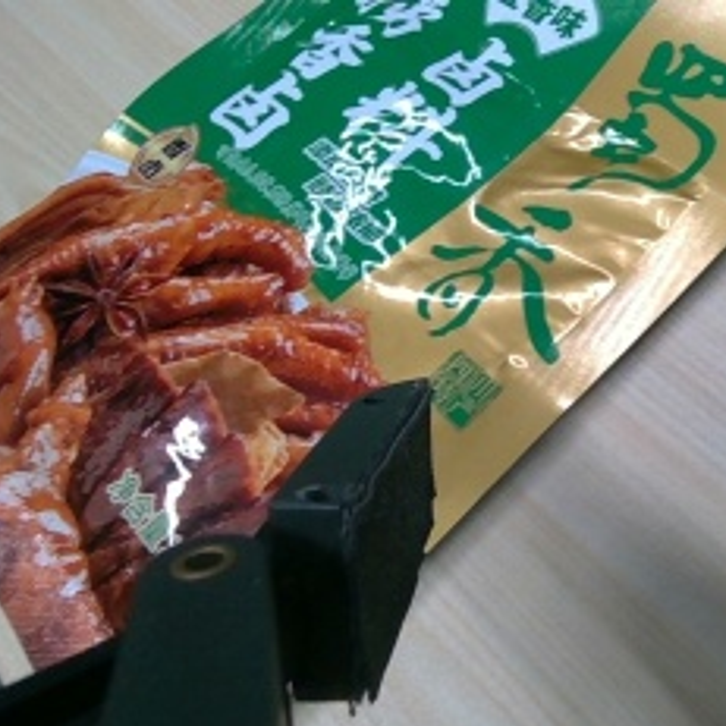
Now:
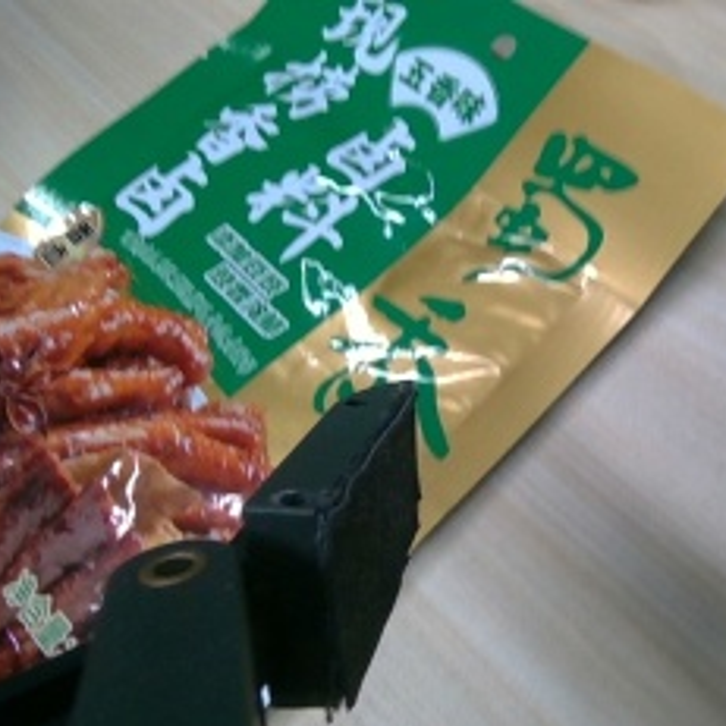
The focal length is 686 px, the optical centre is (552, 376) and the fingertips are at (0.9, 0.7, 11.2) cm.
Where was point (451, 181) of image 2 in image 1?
[552, 93]
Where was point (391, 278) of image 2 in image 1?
[492, 188]
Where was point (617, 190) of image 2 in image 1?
out of view
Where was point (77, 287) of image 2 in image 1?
[173, 200]
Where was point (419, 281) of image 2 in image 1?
[522, 191]
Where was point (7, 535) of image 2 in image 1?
[110, 435]
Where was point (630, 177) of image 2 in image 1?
out of view
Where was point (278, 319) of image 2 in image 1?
[377, 226]
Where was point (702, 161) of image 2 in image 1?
out of view
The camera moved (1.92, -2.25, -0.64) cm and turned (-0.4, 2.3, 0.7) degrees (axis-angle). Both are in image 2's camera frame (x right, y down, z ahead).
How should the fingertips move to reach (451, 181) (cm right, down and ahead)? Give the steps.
In image 1: (552, 93)
Lens distortion: small
Corrected for the turn = (552, 93) rotated by (0.4, -2.3, -0.7) degrees = (521, 87)
Disparity in y = 87 - 181 = -94 px
Pixels from centre = 87 - 376 = -289 px
Depth = (focal length * move down - pixels from centre * move ahead) / disparity = (686 * (-2.25) - (-289) * (-0.64)) / (-94) = (-1543.5 - 184.96) / (-94) = -1728.46 / (-94) = 18.4 cm
Right of the camera = (x - centre x) * depth / focal length = (451 - 552) * 18.4 / 686 = -2.7 cm
Down from the camera = (y - centre y) * depth / focal length = (181 - 376) * 18.4 / 686 = -5.2 cm
From the fingertips = (right, down, depth) - fingertips = (-2.7, -5.2, 18.4) - (0.9, 0.7, 11.2) = (-3.6, -5.9, 7.2) cm
If I closed now, would that point be between the fingertips? no
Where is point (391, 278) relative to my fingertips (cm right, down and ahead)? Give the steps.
In image 1: (492, 188)
Lens distortion: small
Corrected for the turn = (492, 188) rotated by (0.4, -2.3, -0.7) degrees = (462, 183)
Disparity in y = 183 - 278 = -95 px
Pixels from centre = 183 - 376 = -193 px
Depth = (focal length * move down - pixels from centre * move ahead) / disparity = (686 * (-2.25) - (-193) * (-0.64)) / (-95) = (-1543.5 - 123.52) / (-95) = -1667.02 / (-95) = 17.5 cm
Right of the camera = (x - centre x) * depth / focal length = (391 - 552) * 17.5 / 686 = -4.1 cm
Down from the camera = (y - centre y) * depth / focal length = (278 - 376) * 17.5 / 686 = -2.5 cm
From the fingertips = (right, down, depth) - fingertips = (-4.1, -2.5, 17.5) - (0.9, 0.7, 11.2) = (-5.0, -3.2, 6.3) cm
If I closed now, would that point be between the fingertips? no
